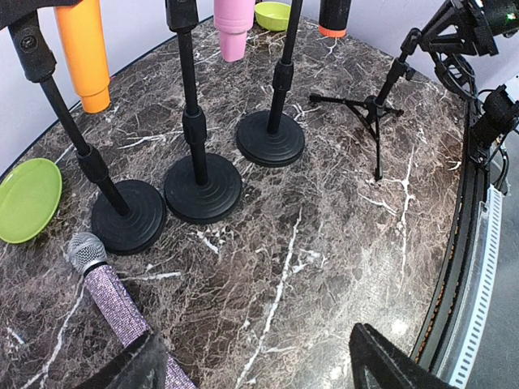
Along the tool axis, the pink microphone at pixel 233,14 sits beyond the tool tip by 15.6 centimetres.
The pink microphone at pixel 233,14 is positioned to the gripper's left.
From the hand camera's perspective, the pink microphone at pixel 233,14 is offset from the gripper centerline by 13.9 centimetres up.
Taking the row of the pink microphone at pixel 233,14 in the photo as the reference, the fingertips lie below it.
